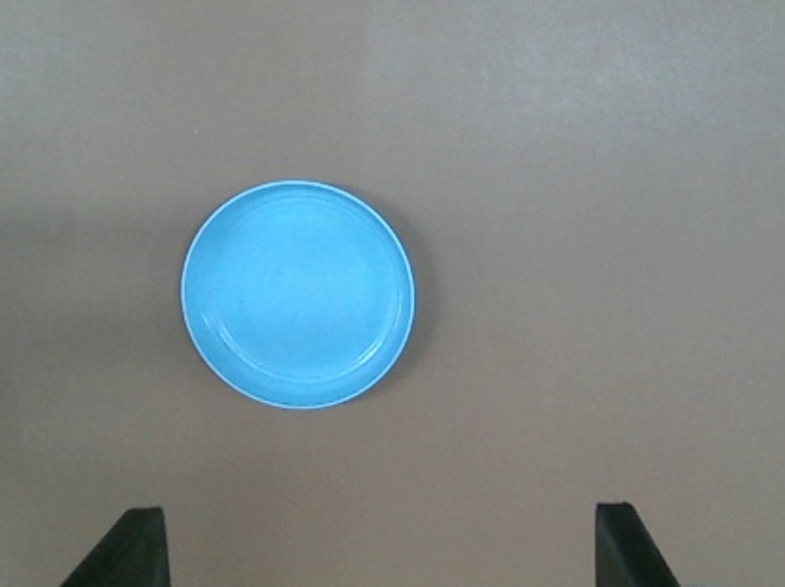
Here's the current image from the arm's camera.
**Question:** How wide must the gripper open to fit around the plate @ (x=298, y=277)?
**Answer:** 0.195 metres

